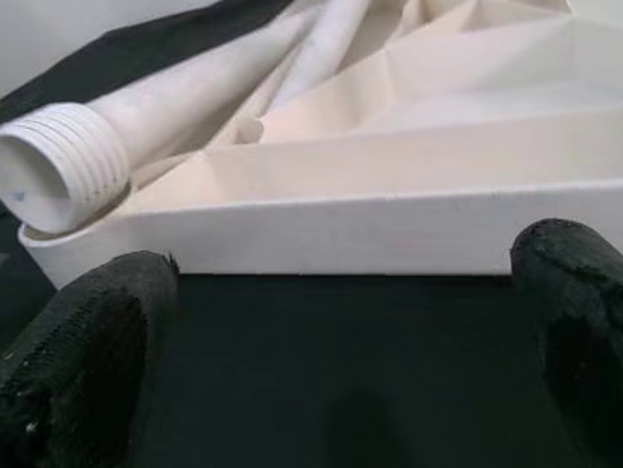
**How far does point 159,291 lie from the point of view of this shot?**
about 3.5 inches

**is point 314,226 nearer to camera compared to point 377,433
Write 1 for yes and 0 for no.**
0

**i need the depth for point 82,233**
about 9.5 inches

